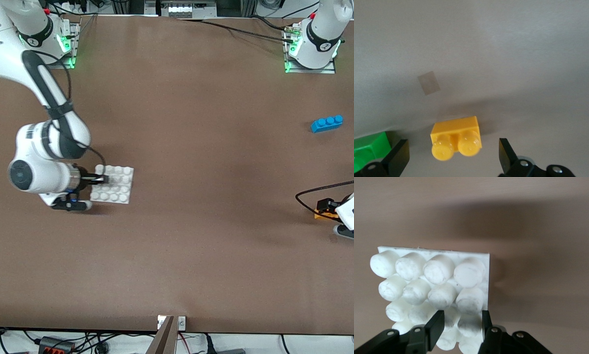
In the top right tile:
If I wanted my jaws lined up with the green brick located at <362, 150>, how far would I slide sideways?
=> 12.0 cm to the left or so.
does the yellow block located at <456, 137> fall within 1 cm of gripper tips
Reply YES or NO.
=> NO.
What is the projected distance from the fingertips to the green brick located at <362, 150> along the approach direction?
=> The green brick located at <362, 150>: 2.6 cm.
